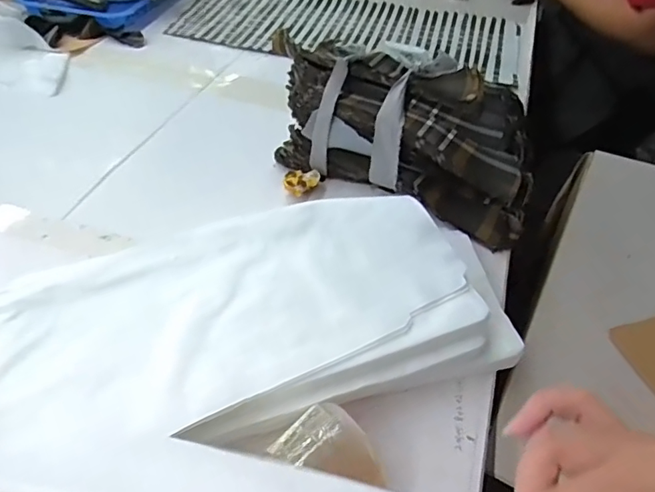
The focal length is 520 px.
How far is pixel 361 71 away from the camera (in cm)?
57.4

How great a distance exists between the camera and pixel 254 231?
1.490ft

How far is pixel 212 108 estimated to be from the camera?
710 mm

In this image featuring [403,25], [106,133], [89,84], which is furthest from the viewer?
[403,25]

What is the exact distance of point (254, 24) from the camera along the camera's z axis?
90.3cm

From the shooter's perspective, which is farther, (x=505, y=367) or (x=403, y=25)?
(x=403, y=25)

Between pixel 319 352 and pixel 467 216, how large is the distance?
0.778 feet

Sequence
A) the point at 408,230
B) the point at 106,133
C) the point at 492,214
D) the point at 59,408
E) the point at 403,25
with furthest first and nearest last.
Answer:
the point at 403,25 → the point at 106,133 → the point at 492,214 → the point at 408,230 → the point at 59,408

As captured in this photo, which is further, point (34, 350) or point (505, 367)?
point (505, 367)

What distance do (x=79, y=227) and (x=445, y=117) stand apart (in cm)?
40.1

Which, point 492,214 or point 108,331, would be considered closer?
point 108,331

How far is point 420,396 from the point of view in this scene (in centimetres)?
42.6

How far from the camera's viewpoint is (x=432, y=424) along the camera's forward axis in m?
0.41

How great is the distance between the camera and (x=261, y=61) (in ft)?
2.67

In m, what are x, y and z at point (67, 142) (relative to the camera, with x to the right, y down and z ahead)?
(-0.321, -0.128, 0.644)

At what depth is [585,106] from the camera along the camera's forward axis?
3.566 ft

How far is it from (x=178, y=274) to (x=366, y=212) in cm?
17.1

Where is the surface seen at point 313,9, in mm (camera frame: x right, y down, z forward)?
(-25, -433, 956)

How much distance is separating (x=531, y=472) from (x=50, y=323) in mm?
345

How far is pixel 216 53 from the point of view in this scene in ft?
2.73

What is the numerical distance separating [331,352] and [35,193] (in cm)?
40.2

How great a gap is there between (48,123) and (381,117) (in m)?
0.43

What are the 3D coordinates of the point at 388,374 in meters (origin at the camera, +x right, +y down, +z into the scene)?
(0.046, 0.096, 0.392)
